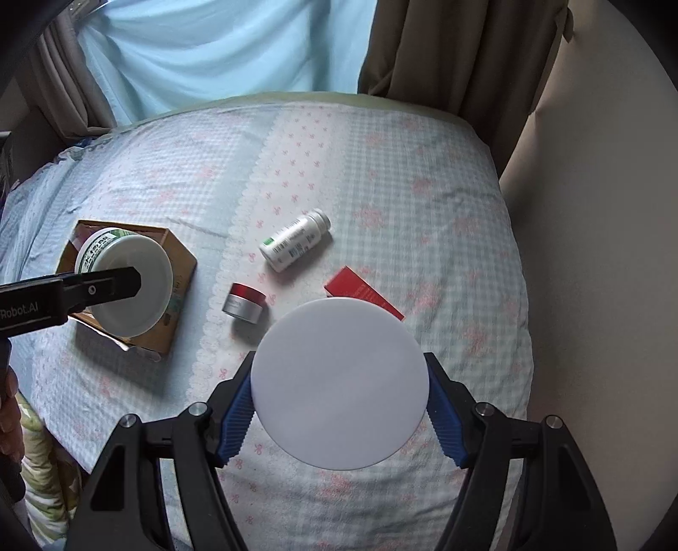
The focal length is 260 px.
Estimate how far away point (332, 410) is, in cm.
8.5
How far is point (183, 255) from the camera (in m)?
0.338
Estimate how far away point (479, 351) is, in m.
0.322
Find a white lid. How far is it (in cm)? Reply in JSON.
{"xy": [340, 374], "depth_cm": 8.8}
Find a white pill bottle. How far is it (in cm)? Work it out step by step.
Pixel: (288, 243)
Endpoints: (287, 225), (306, 251)
Size in the image = sqrt((306 - 287)^2 + (251 - 225)^2) = 32 px
Physical size: about 4.5 cm
Distance = focal length * physical size / size in the image = 260 * 4.5 / 32 = 36.6 cm
